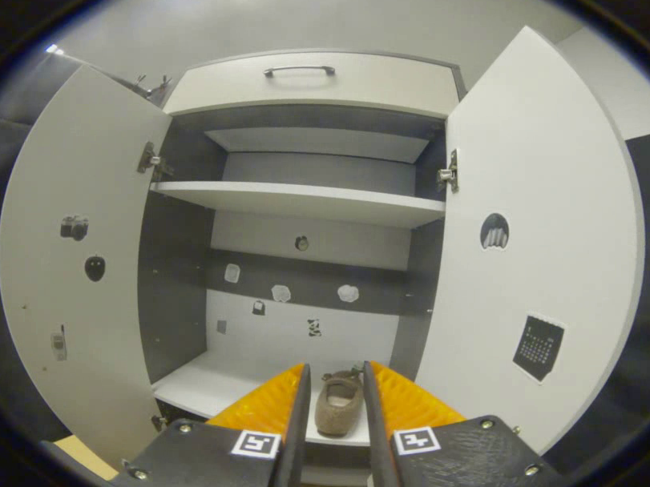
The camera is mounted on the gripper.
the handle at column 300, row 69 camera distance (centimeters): 33.8
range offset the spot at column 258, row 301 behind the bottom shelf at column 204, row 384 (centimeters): 17.8
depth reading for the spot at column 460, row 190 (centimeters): 26.5
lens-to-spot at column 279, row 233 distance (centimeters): 62.9
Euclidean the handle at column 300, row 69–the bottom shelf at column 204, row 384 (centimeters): 72.3
